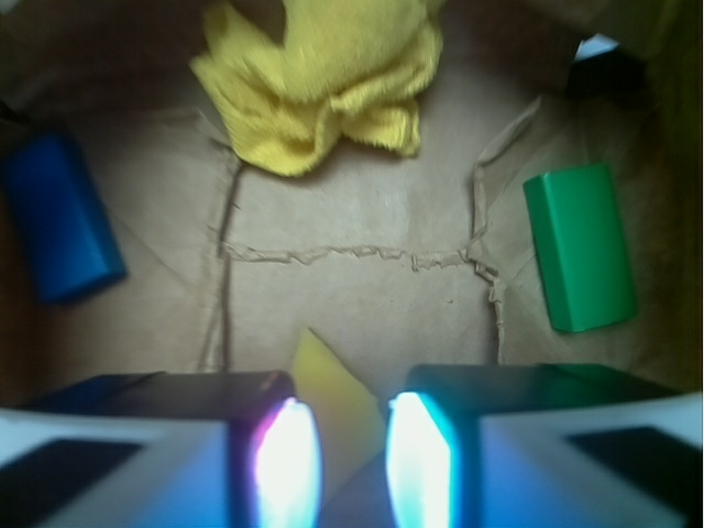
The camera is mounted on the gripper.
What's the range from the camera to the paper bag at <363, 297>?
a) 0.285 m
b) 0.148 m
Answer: b
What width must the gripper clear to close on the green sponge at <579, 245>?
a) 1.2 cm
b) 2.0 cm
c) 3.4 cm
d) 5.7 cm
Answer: c
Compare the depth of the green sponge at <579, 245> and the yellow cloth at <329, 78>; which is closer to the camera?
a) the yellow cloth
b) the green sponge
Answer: a
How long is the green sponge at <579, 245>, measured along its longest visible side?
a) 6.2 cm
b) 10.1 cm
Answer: a
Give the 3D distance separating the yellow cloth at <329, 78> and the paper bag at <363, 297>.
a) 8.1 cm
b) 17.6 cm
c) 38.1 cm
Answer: a
